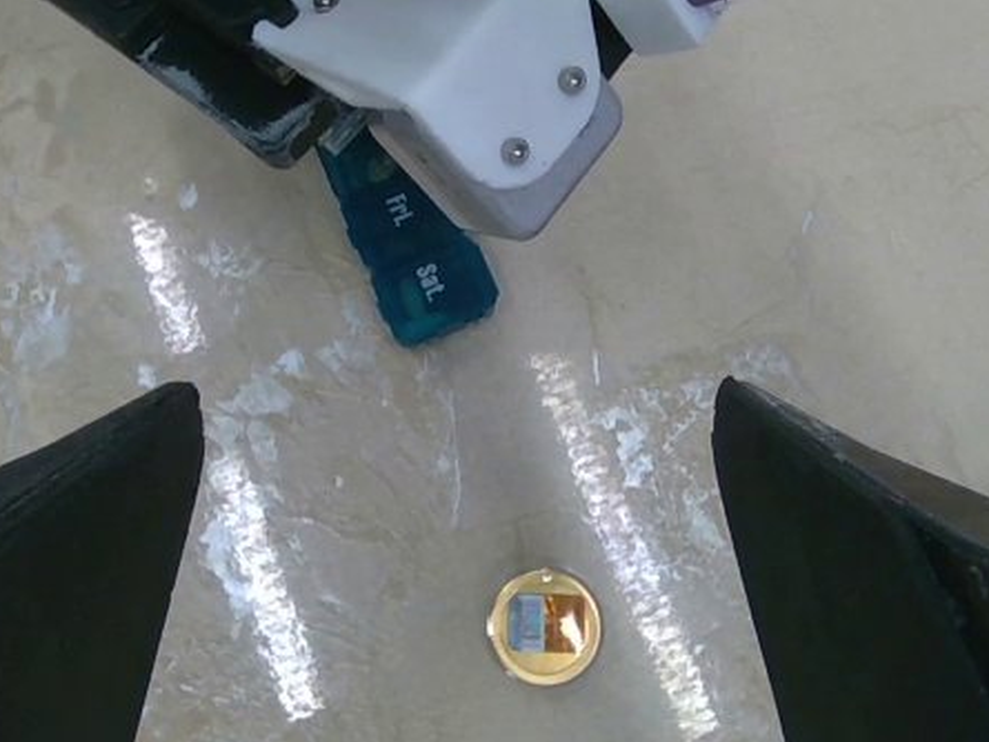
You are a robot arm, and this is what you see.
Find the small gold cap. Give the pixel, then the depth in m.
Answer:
x=541, y=627, 0.288 metres
